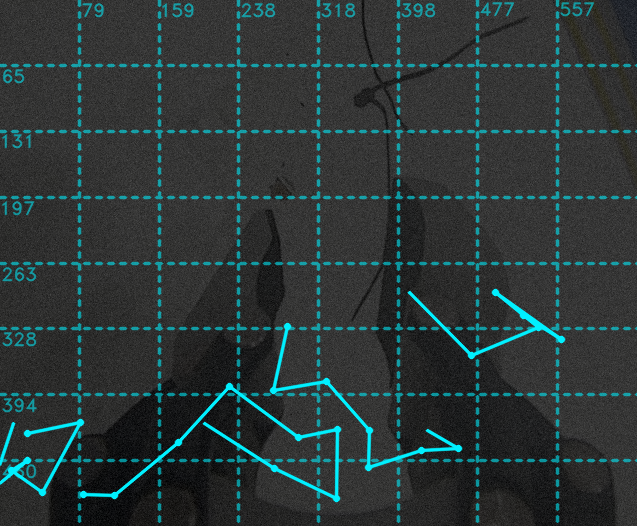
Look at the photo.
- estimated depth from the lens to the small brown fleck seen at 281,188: 22cm
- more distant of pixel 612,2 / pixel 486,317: pixel 612,2
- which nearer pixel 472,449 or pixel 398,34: pixel 472,449
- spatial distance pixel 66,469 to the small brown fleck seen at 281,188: 16cm
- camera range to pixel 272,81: 22cm
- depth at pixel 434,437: 8cm
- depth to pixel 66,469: 7cm
